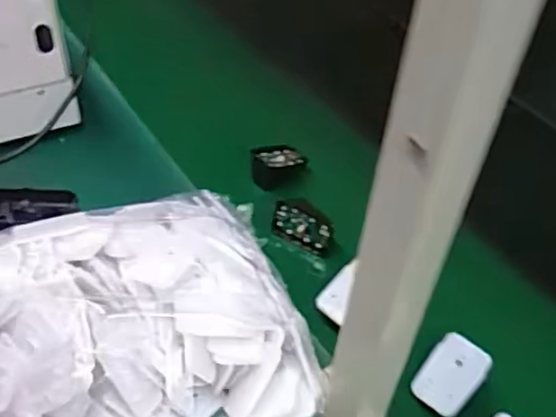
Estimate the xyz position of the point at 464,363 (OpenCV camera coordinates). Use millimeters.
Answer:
(163, 136, 547)

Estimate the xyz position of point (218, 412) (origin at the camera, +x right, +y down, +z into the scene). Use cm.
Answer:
(-5.0, 17.3, 52.8)

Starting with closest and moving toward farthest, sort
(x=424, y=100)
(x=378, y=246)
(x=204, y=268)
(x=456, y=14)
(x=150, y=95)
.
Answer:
(x=456, y=14)
(x=424, y=100)
(x=378, y=246)
(x=204, y=268)
(x=150, y=95)

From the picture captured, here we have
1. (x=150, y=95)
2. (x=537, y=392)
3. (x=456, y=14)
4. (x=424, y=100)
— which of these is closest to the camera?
(x=456, y=14)

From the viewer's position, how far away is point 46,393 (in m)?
0.470

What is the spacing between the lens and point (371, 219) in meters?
0.382

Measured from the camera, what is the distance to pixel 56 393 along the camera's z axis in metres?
0.467

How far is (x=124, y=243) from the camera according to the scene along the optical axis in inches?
22.49

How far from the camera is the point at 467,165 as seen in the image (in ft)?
1.145

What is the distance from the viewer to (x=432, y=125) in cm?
33.3

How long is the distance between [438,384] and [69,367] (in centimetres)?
30.5

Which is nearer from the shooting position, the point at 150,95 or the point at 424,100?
the point at 424,100

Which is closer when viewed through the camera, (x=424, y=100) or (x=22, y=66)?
(x=424, y=100)

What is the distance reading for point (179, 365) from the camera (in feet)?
1.718

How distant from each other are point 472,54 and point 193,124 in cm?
151.0

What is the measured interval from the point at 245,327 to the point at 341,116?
4.101 ft

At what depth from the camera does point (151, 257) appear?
561 mm

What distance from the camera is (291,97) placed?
1.700m

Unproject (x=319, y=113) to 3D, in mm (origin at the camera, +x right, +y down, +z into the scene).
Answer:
(112, -252, 1707)

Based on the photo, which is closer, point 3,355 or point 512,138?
point 3,355

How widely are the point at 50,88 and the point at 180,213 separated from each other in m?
0.263

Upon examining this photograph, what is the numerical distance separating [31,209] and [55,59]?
17.7 centimetres

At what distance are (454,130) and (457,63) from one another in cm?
4.0
